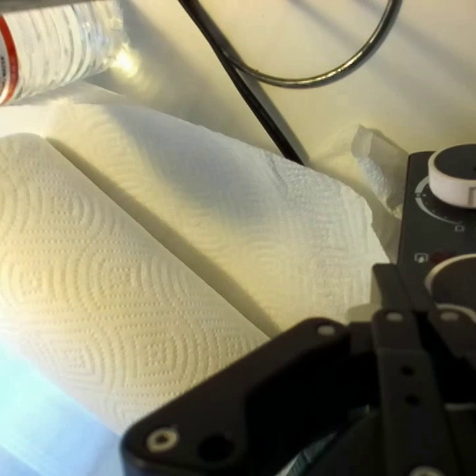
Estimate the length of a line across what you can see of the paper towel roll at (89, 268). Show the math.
Actual size ≈ 10.8 cm
Edge pixels: (17, 349), (132, 220)
Size in pixels = √((132 − 17)² + (349 − 220)²) = 173 px
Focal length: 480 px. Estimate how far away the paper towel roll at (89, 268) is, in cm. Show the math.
Distance = focal length × actual size ÷ size in pixels = 480 × 10.8 ÷ 173 = 30.0 cm
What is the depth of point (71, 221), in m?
0.315
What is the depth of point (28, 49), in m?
0.231
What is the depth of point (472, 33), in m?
0.253
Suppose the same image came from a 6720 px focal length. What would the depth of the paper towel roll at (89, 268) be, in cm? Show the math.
Distance = focal length × actual size ÷ size in pixels = 6720 × 10.8 ÷ 173 = 419.5 cm
